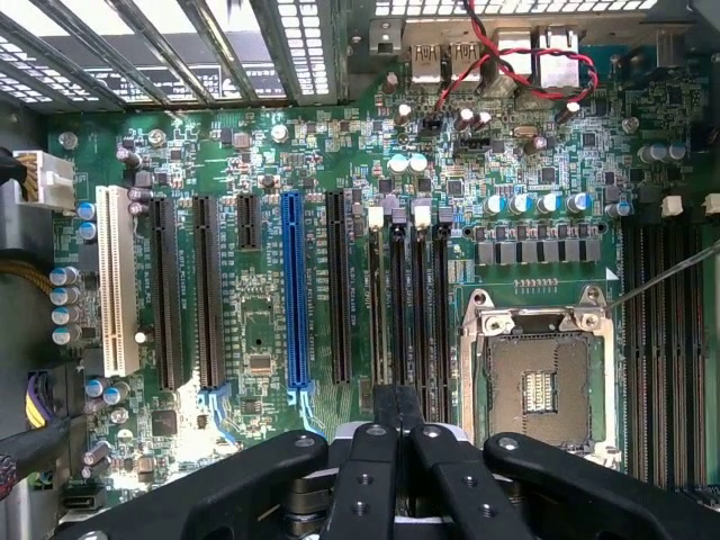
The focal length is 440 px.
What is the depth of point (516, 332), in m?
0.216
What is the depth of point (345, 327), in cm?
21.3
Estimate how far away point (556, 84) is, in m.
0.187
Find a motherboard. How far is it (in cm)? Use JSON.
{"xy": [278, 261], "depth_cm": 21.5}
